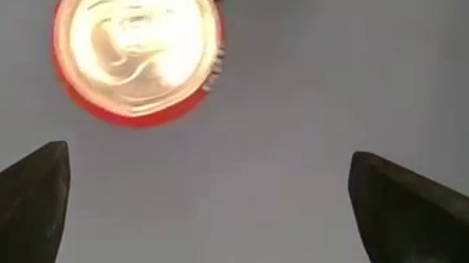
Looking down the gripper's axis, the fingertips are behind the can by 65 millimetres.
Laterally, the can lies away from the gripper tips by 23 millimetres to the left.
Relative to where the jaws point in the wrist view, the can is 23 millimetres up.
